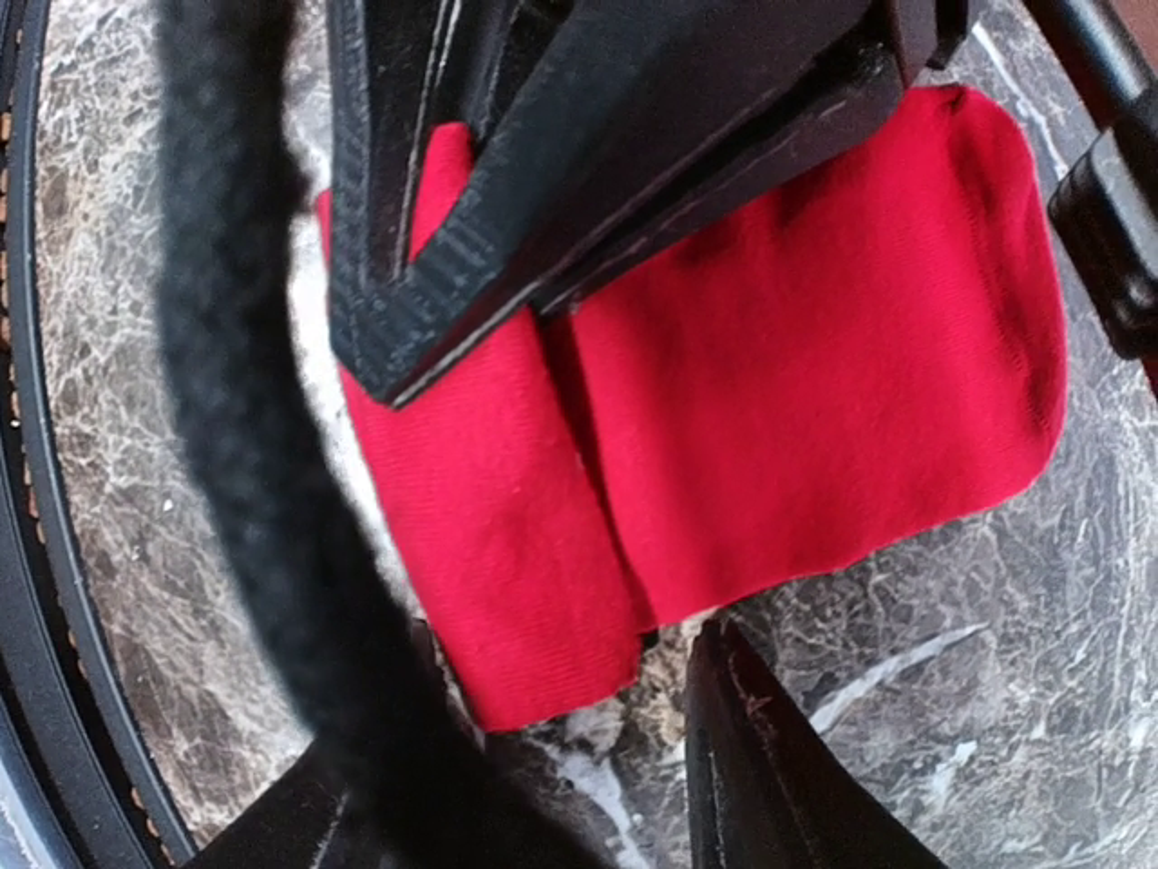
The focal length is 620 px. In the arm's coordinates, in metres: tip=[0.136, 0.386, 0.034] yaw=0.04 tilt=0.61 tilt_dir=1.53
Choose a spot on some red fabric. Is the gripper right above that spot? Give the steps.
Red fabric: at (822, 381)
Going straight down, the gripper lands at: (569, 657)
Error right in the image ≈ 0.045 m
Error up in the image ≈ 0.039 m
Image right, in the arm's axes = (cos(yaw), sin(yaw)) = (cos(0.04), sin(0.04)) = (0.999, 0.040)
Image up, in the arm's axes = (-sin(yaw), cos(yaw)) = (-0.040, 0.999)
Move = error right × image right + error up × image up = 0.045 × (0.999, 0.040) + 0.039 × (-0.040, 0.999) = (0.043, 0.041) m
New position = tip + move = (0.136, 0.386) + (0.043, 0.041) = (0.179, 0.427) m
Length of the move = √(0.043² + 0.041²) = 0.059 m
Lined up (within 0.02 m)? 0.059 ≥ 0.02, so no
